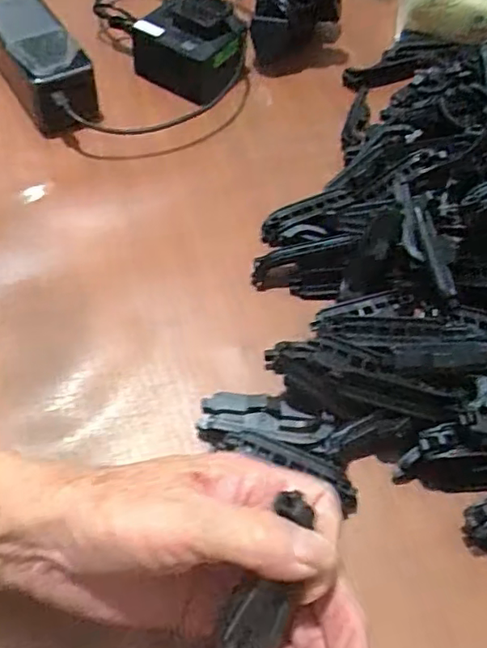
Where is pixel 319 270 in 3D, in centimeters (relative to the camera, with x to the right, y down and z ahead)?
(5.1, -3.6, 40.3)

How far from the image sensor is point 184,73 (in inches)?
19.83

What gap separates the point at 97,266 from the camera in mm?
409

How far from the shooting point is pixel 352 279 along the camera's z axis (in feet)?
1.298

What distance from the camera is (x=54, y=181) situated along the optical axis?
451mm

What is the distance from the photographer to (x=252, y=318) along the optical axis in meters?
0.401

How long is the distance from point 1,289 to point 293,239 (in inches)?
7.94

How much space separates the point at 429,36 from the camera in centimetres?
55.2

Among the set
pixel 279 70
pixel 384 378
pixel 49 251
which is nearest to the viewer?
pixel 384 378

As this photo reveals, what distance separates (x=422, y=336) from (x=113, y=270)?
206 millimetres

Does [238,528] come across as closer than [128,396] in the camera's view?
Yes

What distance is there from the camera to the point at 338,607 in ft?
0.778

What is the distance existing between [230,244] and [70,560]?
0.835 feet

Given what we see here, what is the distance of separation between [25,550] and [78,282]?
20.7 centimetres

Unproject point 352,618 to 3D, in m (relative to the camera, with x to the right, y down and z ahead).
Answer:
(0.040, 0.108, 0.230)

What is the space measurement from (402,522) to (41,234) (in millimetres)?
301

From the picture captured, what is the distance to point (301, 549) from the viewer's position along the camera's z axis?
22.2 cm

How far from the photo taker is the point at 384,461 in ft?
1.149

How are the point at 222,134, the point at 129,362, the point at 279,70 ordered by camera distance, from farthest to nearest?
the point at 279,70 > the point at 222,134 > the point at 129,362

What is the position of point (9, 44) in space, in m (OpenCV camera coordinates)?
(-0.187, -0.223, 0.461)

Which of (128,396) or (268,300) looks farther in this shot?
(268,300)

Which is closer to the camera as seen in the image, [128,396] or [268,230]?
[128,396]

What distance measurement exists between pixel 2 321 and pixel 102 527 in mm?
209
